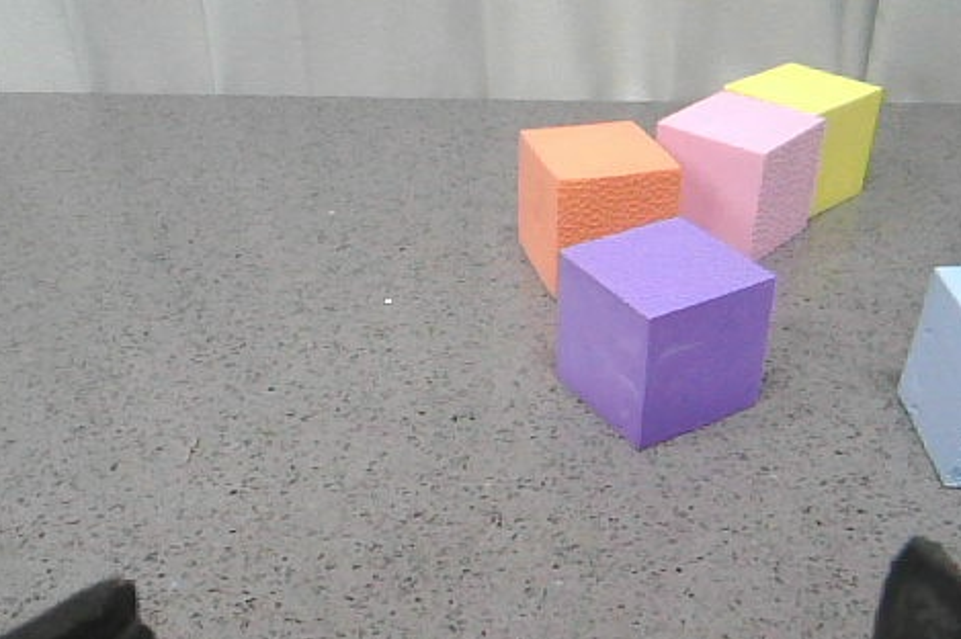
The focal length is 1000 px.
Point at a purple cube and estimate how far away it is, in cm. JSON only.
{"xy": [662, 334], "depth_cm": 35.6}
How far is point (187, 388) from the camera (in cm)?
41.4
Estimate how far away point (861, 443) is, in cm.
39.2
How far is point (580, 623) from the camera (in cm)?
31.5
